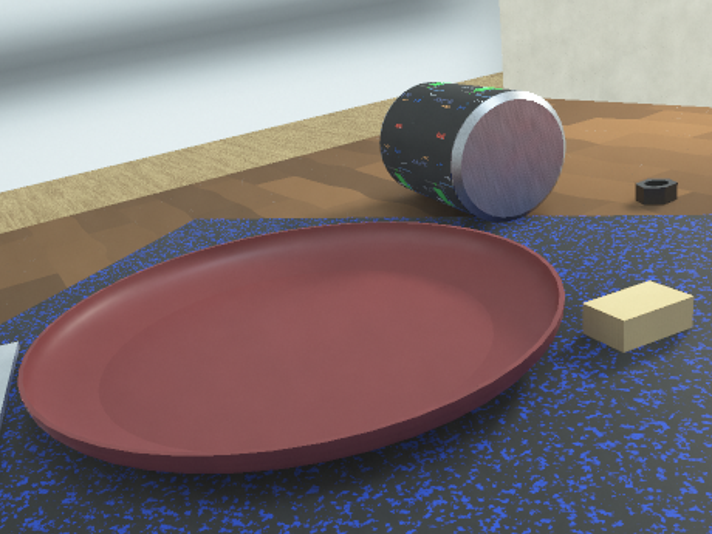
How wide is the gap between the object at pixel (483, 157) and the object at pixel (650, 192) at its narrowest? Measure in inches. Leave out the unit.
1.7
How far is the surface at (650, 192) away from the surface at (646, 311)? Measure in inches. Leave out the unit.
7.2
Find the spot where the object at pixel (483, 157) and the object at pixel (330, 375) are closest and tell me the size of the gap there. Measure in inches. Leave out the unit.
1.6
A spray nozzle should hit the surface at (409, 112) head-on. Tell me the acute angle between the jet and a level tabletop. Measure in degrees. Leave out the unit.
44
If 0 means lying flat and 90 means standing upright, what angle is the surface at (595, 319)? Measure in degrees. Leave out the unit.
89
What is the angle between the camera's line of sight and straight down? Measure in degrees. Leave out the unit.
70
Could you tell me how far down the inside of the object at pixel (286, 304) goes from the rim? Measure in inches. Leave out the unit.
0.7
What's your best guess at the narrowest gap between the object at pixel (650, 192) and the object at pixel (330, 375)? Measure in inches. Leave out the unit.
5.0
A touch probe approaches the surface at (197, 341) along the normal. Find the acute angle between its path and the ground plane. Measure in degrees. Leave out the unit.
90
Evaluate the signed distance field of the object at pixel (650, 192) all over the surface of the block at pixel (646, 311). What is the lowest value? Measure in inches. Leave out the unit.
5.9
